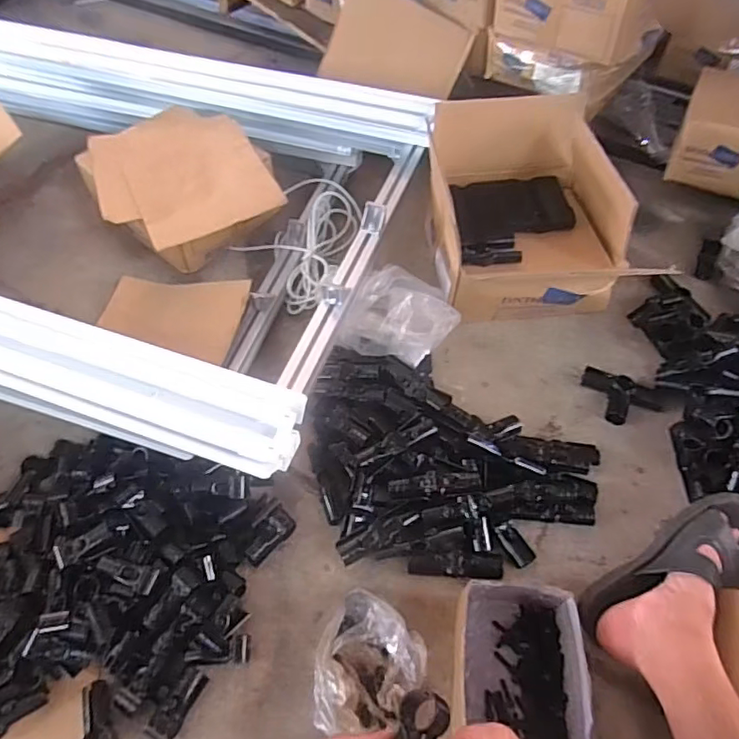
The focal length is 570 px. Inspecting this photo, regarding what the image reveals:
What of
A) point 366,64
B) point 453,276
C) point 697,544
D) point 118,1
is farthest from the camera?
point 118,1

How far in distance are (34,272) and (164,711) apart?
0.906m

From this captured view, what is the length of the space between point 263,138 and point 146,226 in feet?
1.398

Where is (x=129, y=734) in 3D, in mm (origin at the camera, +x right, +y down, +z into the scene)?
(-293, 443, 691)

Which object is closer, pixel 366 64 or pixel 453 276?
pixel 453 276

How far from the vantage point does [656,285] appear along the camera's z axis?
1126mm

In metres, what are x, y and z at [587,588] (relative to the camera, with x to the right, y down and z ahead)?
(0.289, 0.291, 0.767)

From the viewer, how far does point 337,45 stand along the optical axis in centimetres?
132.7

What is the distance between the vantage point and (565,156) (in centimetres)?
114.3

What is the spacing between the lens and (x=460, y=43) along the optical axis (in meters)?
1.325

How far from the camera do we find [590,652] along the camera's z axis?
74.2 cm

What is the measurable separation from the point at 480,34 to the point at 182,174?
76.9 centimetres

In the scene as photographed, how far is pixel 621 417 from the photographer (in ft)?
3.070

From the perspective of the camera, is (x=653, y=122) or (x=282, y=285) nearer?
(x=282, y=285)

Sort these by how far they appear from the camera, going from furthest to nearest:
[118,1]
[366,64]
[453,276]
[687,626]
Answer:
[118,1] → [366,64] → [453,276] → [687,626]

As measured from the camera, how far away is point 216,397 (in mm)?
751

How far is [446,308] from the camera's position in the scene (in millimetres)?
948

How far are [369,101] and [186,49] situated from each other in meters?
0.971

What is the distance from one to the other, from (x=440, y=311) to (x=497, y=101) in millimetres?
503

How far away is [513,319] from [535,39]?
0.671 metres

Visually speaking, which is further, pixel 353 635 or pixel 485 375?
pixel 485 375

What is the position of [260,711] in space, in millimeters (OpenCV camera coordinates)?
(-137, 428, 714)

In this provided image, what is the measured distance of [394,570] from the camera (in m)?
0.801
